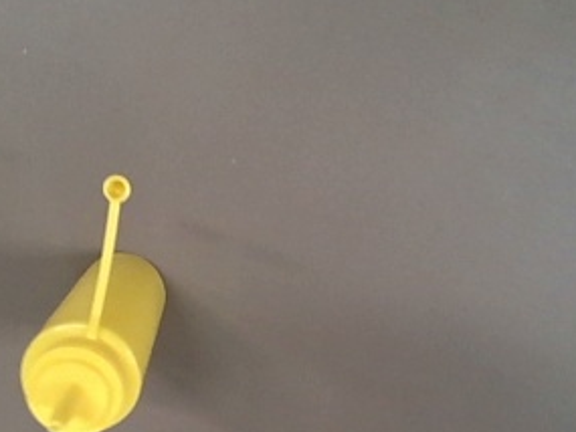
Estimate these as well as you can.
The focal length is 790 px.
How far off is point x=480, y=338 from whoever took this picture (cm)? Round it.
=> 45
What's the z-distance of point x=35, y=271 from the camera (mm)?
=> 426
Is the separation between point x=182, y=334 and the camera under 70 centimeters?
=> Yep
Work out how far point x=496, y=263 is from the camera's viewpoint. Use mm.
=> 446
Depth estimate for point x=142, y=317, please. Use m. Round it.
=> 0.35
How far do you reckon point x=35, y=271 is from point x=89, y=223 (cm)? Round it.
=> 4
